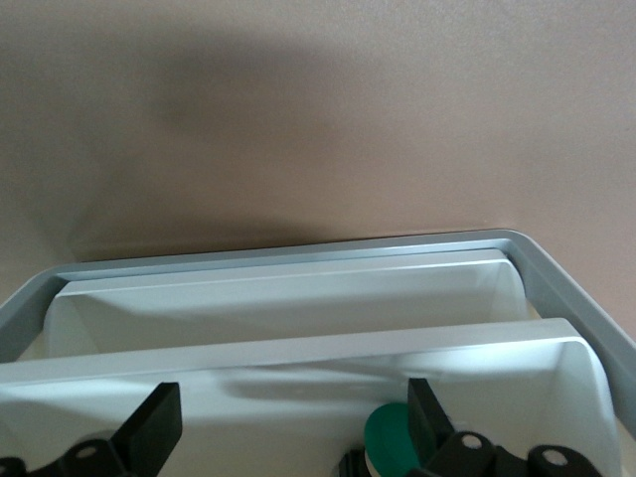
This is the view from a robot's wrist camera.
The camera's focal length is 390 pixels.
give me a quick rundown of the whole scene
Two black gripper fingers are at the bottom of the frame, in front of white bins or compartments set inside a grey rim. A round green object sits by the right finger. Behind the rim is a plain tan-brown surface with soft shadows on it.
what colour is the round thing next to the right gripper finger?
Green
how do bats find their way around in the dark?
Most bats use echolocation, making high-pitched calls and listening for the echoes.
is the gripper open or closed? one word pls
Open
Find how much deeper pixel column 97, row 262 is than pixel column 103, row 434 in this image.
61 millimeters behind.
